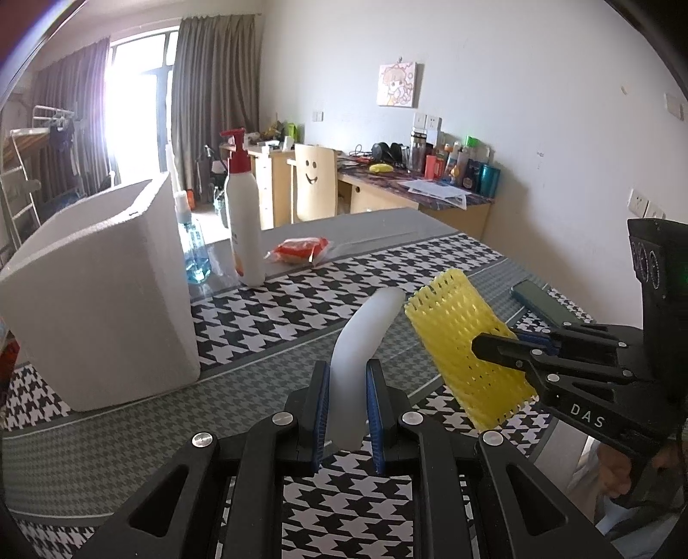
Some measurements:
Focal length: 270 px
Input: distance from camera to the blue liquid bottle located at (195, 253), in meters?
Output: 0.316
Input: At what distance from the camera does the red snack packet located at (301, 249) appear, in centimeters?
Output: 38.0
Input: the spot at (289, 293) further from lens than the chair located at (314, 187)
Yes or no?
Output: no
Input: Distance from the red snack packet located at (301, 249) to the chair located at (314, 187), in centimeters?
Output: 90.0
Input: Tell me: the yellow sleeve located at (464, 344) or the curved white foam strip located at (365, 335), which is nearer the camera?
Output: curved white foam strip
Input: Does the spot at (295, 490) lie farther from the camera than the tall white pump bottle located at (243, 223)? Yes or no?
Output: no
